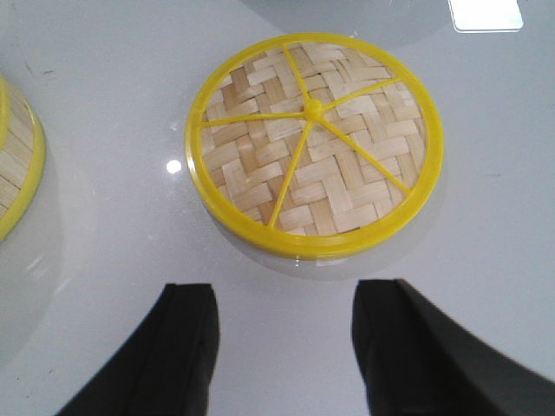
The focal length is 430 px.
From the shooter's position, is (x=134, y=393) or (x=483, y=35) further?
(x=483, y=35)

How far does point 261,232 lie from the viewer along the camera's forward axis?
1.082 ft

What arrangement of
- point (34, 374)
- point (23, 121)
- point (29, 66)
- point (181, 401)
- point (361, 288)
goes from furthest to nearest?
point (29, 66) → point (23, 121) → point (34, 374) → point (361, 288) → point (181, 401)

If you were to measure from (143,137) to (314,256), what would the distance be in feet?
0.63

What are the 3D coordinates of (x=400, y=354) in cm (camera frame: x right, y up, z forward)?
(2.5, -3.2, 8.7)

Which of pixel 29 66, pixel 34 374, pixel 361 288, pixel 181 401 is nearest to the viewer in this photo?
pixel 181 401

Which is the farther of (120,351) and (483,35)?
(483,35)

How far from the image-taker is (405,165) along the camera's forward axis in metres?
0.34

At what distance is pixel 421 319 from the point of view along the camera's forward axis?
92 millimetres

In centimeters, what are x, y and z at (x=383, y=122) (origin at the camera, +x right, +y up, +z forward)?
(9.1, 6.3, 35.5)

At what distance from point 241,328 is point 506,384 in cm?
26.3

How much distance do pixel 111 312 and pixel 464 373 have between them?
301 mm

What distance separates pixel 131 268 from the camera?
339 millimetres

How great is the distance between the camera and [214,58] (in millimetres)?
431

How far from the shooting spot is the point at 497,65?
1.368 ft

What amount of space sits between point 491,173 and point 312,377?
226 mm

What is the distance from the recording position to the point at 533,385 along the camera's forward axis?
71mm

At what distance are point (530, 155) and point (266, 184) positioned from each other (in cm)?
23.2

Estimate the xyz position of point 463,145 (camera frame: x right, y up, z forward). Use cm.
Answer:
(16.7, 4.7, 38.1)

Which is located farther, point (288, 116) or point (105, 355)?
point (288, 116)

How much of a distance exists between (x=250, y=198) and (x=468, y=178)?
18.8 cm

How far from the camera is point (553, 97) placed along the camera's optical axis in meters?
0.40

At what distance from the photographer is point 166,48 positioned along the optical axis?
43.8 cm
